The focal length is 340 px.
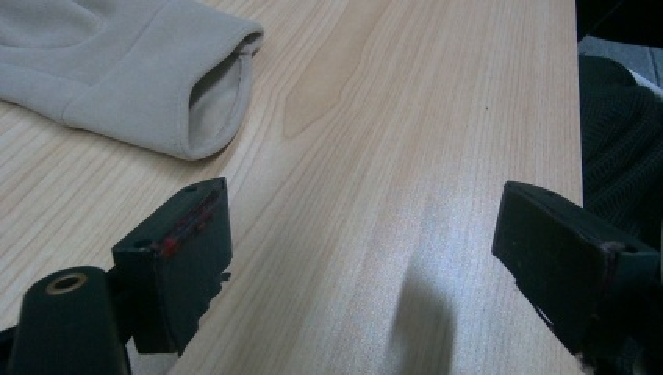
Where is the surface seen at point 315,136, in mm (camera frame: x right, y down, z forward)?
(-7, -22, 147)

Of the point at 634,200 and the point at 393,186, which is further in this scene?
the point at 634,200

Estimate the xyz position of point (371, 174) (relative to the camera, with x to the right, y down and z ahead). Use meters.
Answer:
(0.016, -0.006, 0.140)

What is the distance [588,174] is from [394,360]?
0.570ft

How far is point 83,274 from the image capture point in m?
0.063

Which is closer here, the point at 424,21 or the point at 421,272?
the point at 421,272

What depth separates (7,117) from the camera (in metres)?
0.138

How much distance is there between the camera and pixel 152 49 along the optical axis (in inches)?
6.38

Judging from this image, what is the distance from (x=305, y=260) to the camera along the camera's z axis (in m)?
0.118

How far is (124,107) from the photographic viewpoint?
0.463ft

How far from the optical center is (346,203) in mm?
131

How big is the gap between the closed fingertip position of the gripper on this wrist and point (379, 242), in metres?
0.018

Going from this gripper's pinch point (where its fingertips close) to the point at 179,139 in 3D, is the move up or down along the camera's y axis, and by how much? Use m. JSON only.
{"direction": "up", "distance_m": 0.026}

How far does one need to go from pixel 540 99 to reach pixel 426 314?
133 mm

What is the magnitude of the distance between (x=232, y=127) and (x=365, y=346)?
97 millimetres

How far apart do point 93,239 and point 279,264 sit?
0.064 m

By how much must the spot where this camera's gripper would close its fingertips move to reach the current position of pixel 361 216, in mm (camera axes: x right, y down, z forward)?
(2, 3, 16)

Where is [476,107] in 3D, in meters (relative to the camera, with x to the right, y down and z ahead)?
(0.071, -0.040, 0.167)

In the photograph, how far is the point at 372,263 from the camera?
0.393ft

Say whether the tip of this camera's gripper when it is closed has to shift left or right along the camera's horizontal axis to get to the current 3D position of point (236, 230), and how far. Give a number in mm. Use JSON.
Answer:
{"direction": "left", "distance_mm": 43}

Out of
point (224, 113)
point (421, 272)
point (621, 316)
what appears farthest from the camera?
point (224, 113)

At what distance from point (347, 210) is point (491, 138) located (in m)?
0.080

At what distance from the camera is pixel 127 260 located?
0.063 metres

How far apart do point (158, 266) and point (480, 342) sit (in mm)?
100

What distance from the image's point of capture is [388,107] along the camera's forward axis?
161 mm

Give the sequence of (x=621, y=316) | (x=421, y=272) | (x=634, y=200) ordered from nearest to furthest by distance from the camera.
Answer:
(x=621, y=316), (x=421, y=272), (x=634, y=200)

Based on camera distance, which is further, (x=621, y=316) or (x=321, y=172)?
(x=321, y=172)
